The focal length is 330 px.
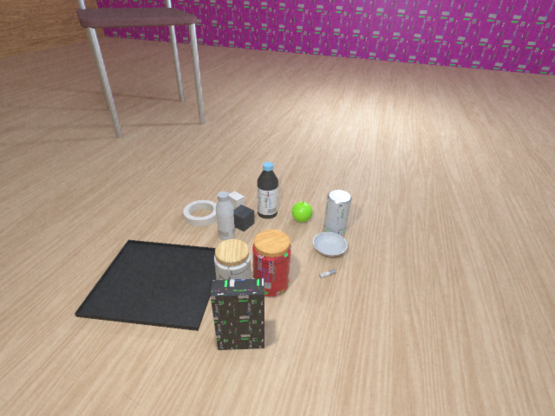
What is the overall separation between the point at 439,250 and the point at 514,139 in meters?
1.03

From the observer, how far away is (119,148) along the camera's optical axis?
4.525 ft

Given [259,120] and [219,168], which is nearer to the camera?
[219,168]

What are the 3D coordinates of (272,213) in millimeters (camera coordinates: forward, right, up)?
(1005, -15, -17)

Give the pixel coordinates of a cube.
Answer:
(243, 217)

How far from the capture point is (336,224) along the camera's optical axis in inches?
36.26

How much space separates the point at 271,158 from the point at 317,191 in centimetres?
29.6

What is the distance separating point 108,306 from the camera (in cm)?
73.3

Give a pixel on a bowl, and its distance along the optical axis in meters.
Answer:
(329,243), 0.919 meters

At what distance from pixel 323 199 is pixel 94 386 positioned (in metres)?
0.79

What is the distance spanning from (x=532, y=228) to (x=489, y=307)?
0.41 meters

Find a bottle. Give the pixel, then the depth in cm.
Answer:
(225, 217), 87.8 cm

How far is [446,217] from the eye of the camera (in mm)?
1038

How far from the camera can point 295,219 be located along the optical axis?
3.252 ft

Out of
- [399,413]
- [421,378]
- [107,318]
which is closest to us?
[399,413]

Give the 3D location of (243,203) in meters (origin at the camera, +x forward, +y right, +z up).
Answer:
(1.054, -0.109, 0.015)

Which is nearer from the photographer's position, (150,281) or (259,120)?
(150,281)

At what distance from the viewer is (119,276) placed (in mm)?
806

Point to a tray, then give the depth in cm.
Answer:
(153, 286), 78.2 cm

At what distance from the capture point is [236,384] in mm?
605

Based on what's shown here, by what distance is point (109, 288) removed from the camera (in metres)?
0.78
